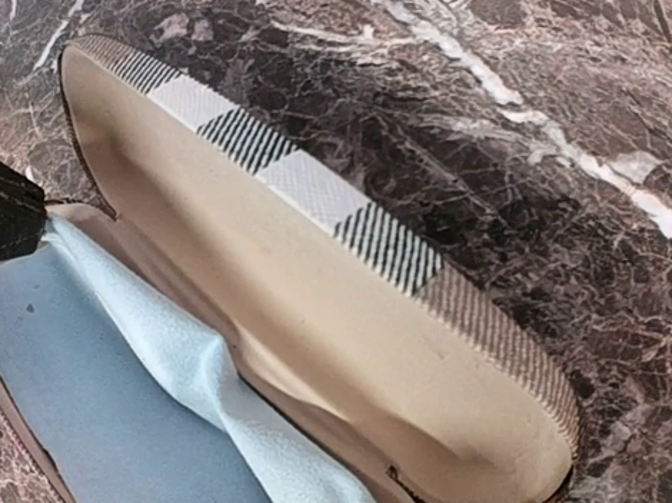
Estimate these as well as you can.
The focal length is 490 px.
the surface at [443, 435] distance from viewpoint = 0.099m
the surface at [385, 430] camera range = 0.111m
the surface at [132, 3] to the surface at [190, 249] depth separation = 0.036m
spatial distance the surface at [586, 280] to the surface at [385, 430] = 0.061m
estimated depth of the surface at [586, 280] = 0.109m
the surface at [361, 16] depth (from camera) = 0.136m
